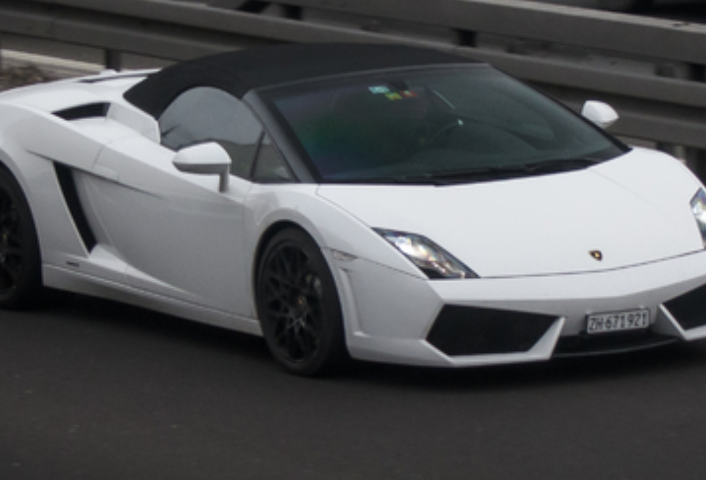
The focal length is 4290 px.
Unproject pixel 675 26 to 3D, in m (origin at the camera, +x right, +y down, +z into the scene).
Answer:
(1.55, -1.03, 20.66)

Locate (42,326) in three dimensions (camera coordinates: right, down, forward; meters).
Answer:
(-1.28, 0.36, 17.79)

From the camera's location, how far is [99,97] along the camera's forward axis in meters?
18.5

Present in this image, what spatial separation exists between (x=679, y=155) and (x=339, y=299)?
7221mm

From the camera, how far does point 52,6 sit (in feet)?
88.3

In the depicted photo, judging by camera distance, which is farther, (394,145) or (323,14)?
(323,14)

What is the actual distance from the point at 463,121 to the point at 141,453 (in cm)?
313

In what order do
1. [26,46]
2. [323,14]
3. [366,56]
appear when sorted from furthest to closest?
1. [26,46]
2. [323,14]
3. [366,56]

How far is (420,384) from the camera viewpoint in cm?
1561

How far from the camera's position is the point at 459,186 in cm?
1589

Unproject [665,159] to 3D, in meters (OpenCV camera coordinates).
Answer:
(1.25, -0.33, 17.21)

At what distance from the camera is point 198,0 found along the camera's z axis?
2582 centimetres

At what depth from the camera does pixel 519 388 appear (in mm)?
15379

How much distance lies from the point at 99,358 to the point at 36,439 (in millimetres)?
2191

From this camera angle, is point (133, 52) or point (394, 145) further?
point (133, 52)

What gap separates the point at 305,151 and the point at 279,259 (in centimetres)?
55

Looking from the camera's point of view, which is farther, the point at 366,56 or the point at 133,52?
the point at 133,52

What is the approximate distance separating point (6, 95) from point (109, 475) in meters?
5.60

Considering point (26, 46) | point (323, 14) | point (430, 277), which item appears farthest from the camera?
point (26, 46)

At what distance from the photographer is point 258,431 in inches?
572

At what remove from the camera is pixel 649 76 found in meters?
20.6

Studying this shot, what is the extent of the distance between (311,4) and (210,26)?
1163mm

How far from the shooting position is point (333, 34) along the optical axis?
23.4 m
